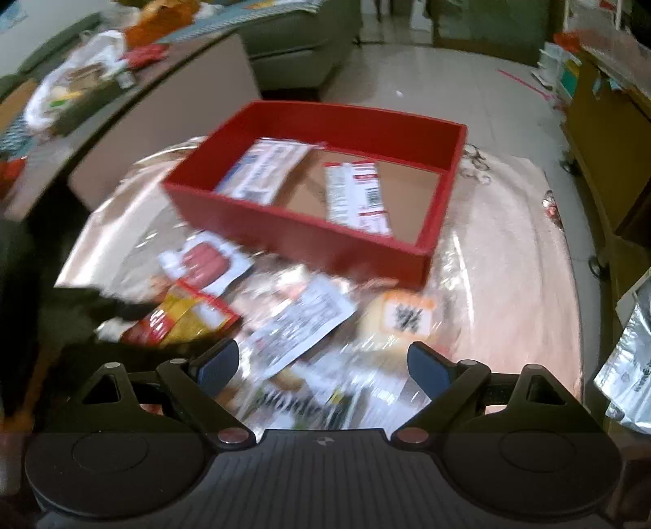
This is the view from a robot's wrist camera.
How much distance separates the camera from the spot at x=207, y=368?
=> Roughly 0.096 m.
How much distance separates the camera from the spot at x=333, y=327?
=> Roughly 0.209 m.
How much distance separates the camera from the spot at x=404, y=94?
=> Roughly 0.942 m.
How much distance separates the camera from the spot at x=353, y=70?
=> Roughly 1.123 m.
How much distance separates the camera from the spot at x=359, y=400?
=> Roughly 0.187 m.
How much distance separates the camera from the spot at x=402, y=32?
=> Roughly 1.463 m.
